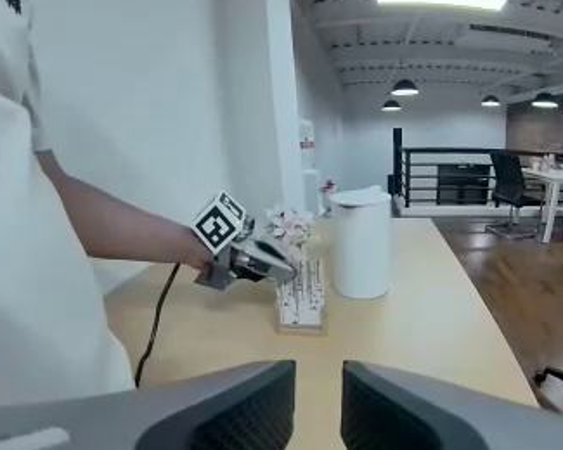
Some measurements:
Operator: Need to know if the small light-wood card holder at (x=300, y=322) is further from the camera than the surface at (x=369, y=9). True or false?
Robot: False
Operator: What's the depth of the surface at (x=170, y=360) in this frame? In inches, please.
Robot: Depth: 17.5in.
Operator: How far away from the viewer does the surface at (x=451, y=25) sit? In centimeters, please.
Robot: Roughly 295.1cm.
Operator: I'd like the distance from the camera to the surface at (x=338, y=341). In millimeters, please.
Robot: I'd say 450mm.
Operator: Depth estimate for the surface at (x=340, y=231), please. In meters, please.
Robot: Estimated at 0.544m.
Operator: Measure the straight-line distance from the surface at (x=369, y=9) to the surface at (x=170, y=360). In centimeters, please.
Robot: 418.7cm
